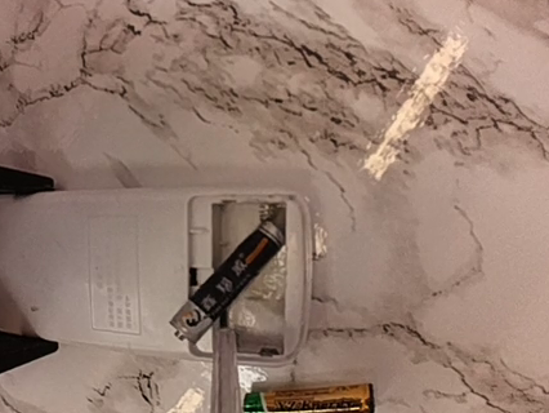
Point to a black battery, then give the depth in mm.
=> (228, 282), 124 mm
